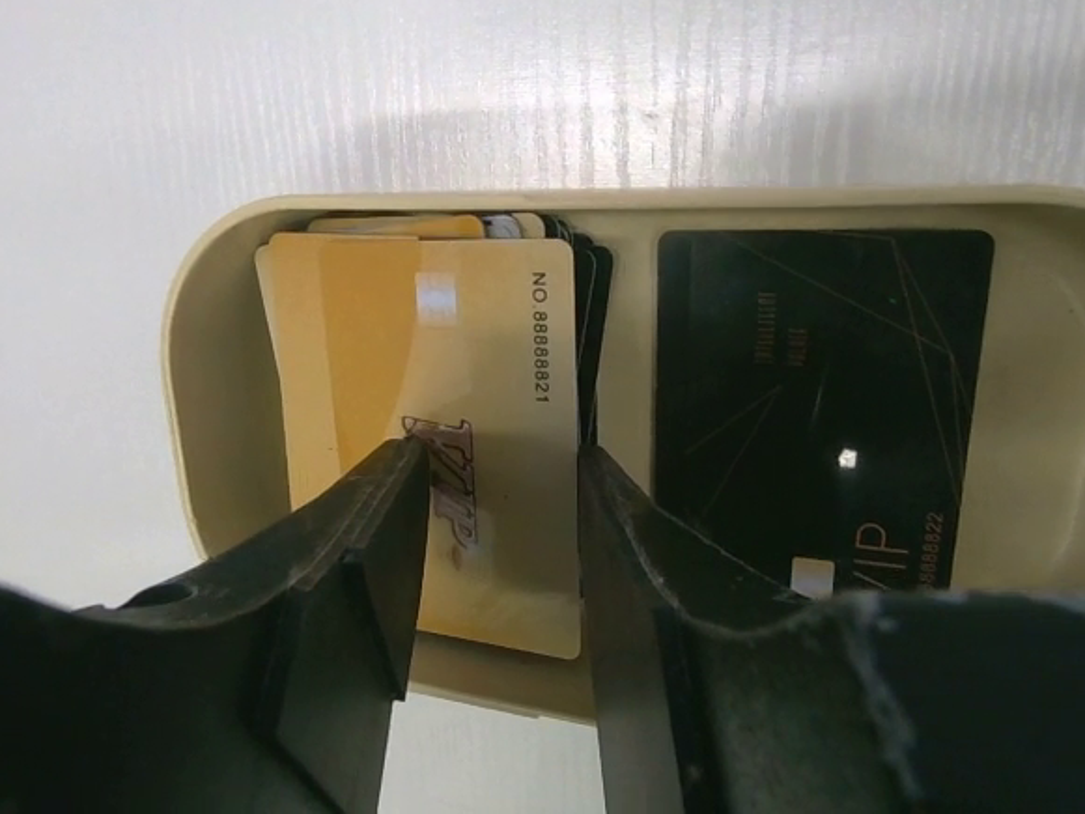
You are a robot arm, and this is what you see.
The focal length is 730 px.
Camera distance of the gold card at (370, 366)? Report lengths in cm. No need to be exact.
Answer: approximately 15cm
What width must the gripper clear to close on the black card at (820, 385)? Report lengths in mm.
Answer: approximately 60mm
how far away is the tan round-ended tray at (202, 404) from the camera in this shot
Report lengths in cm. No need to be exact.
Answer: approximately 16cm
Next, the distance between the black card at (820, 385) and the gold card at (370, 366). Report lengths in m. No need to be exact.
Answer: approximately 0.09m
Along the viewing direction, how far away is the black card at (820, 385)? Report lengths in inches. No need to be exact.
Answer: approximately 6in
